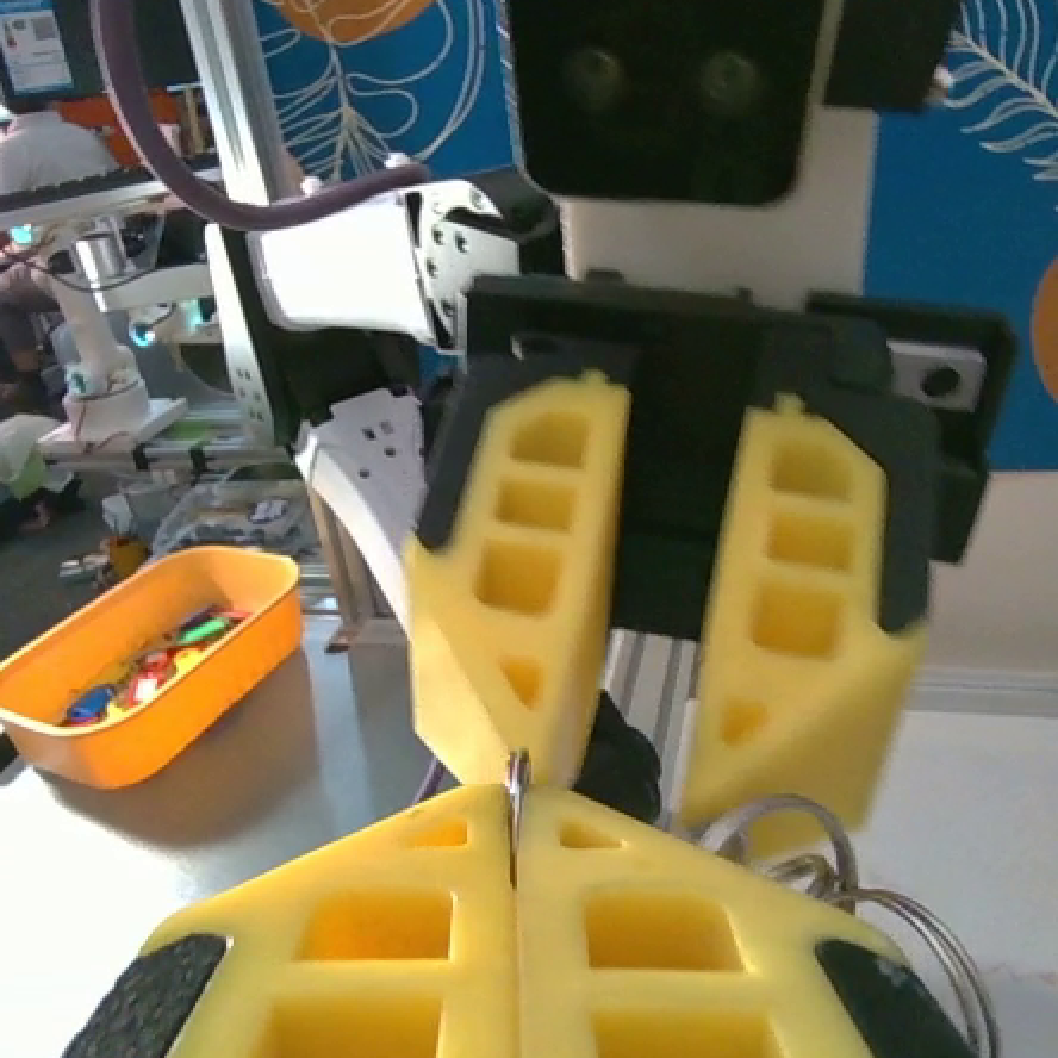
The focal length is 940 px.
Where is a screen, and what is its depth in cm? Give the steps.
Location: (29, 34)
Endpoints: (2, 53), (59, 38)
Span in pixels = √((59 − 2)² + (53 − 38)²) = 59 px
Real span ≈ 4.5 cm
Depth = focal length × real span ÷ span in pixels = 940 × 4.5 ÷ 59 = 71.7 cm
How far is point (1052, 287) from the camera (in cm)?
58.2
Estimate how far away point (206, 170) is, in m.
0.778
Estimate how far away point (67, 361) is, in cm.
131.7
